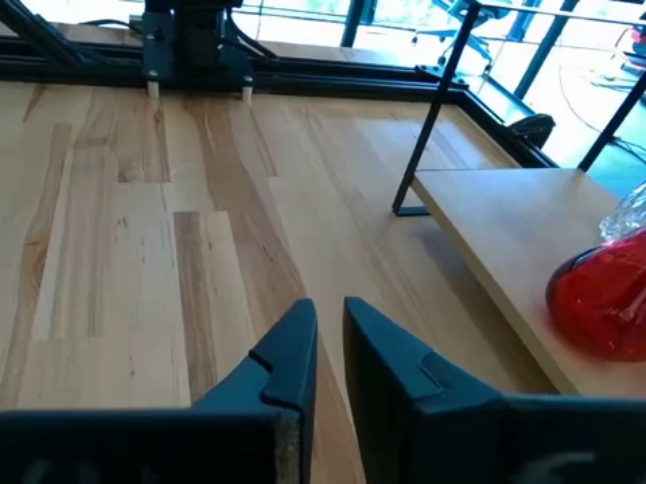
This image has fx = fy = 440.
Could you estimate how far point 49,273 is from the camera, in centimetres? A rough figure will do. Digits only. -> 28
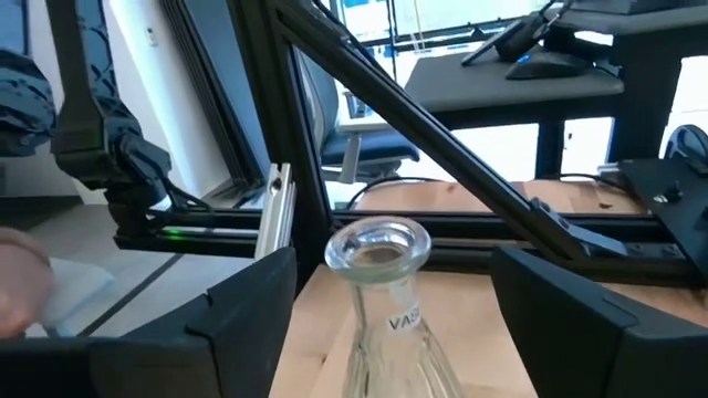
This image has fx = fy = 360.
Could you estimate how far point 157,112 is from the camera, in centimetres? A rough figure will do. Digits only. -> 230
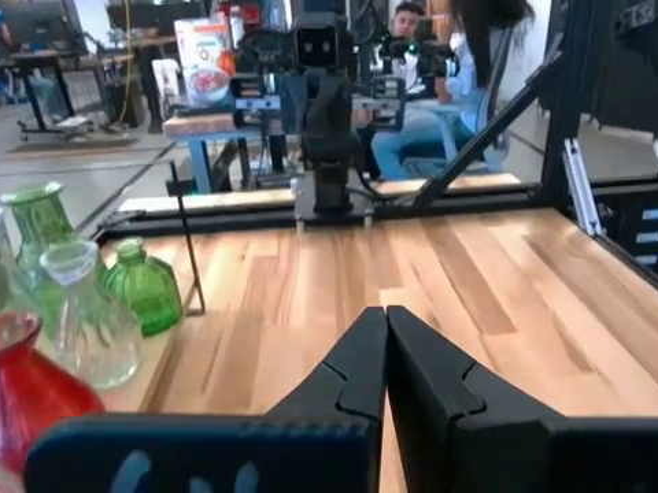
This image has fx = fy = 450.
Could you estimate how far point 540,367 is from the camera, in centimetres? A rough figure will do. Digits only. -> 40
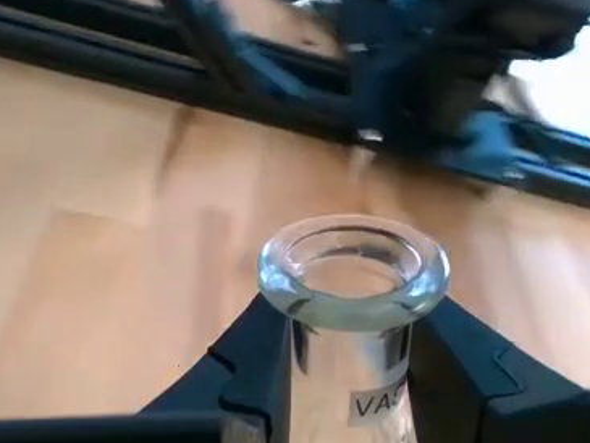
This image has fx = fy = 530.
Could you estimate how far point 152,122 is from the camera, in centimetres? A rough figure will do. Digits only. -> 31
